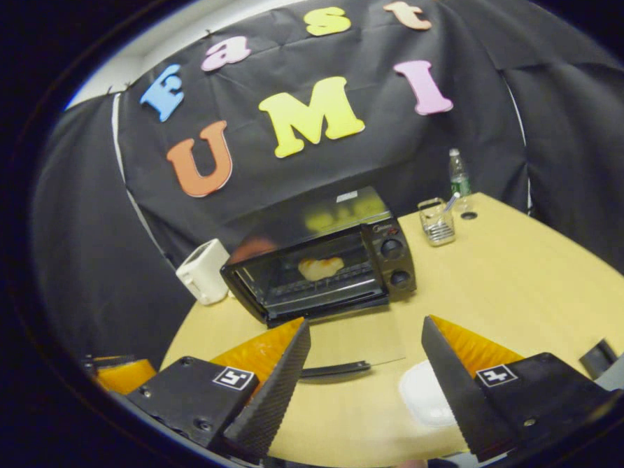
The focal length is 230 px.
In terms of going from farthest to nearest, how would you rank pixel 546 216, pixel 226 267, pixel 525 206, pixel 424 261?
pixel 525 206
pixel 546 216
pixel 424 261
pixel 226 267

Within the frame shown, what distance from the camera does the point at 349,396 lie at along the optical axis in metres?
0.24

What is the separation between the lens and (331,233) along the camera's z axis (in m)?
0.35

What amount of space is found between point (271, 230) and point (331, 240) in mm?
188

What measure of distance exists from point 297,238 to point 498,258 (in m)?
0.41

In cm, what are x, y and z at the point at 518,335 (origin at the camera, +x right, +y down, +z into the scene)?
(28.6, 17.4, 18.8)

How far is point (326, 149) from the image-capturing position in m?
0.79

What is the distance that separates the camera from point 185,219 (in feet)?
2.68

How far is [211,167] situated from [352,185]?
0.57 meters

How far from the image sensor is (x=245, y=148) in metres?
0.81

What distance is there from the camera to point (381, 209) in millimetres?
373

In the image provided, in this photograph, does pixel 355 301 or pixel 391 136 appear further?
pixel 391 136

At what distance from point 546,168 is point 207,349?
145.6cm

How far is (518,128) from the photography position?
594 millimetres

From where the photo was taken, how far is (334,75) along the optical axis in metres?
0.68

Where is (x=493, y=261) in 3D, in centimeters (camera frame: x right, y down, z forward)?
(36.7, 6.7, 34.7)

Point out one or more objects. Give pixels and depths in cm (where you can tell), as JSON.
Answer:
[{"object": "white plate", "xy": [426, 392], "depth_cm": 19.4}, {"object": "clear glass container", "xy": [437, 223]}]

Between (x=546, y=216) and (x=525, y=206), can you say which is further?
(x=525, y=206)
